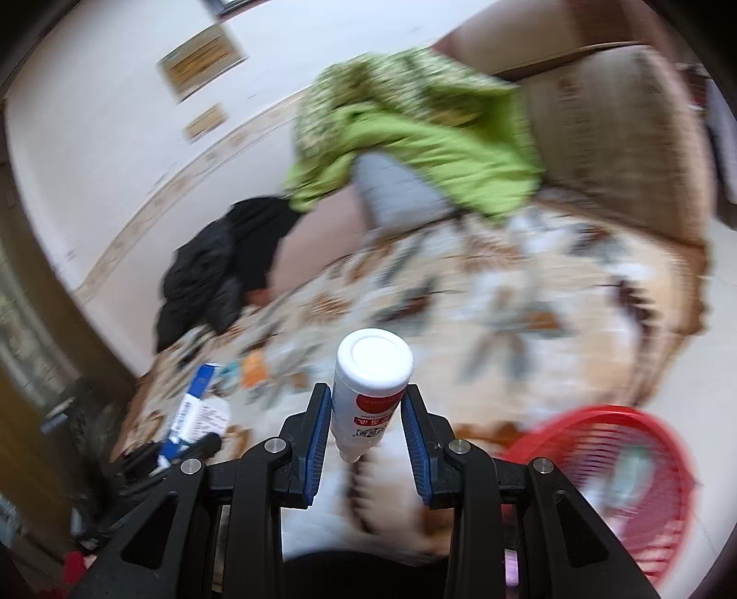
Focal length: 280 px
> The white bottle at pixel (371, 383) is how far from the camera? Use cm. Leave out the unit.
9.7
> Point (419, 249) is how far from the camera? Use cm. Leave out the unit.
60.6
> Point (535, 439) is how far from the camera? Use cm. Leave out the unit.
19.3
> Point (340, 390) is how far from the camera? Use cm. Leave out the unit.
10.8
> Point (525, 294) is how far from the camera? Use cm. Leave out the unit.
33.8
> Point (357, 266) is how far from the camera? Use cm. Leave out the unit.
70.2
